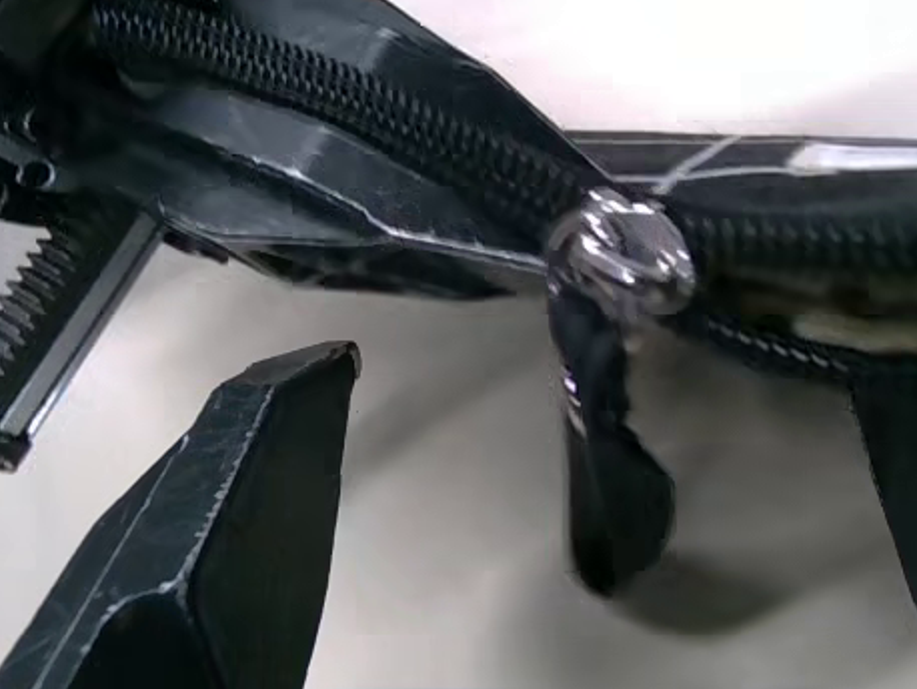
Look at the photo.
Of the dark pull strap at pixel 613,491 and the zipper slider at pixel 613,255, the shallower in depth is the zipper slider.
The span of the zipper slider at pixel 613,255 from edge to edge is 0.5 inches.
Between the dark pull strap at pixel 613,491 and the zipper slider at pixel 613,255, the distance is 1.3 inches.
